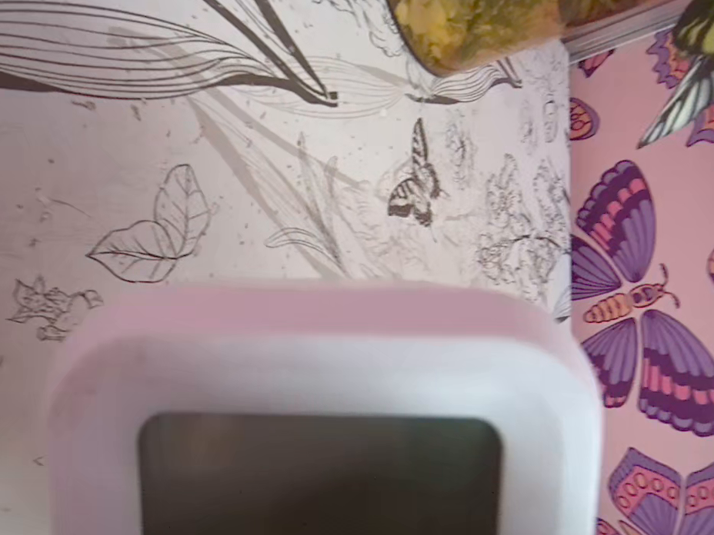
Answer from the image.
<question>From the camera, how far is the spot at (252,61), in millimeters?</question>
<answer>289 mm</answer>
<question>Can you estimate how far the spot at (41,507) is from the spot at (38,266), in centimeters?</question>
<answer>8.4 cm</answer>
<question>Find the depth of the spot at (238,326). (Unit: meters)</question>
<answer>0.061 m</answer>
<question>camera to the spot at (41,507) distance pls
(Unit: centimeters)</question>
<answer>17.5 cm</answer>
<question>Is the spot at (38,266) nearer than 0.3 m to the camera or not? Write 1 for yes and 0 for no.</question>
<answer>1</answer>
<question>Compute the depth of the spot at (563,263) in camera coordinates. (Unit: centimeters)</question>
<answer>66.2 cm</answer>
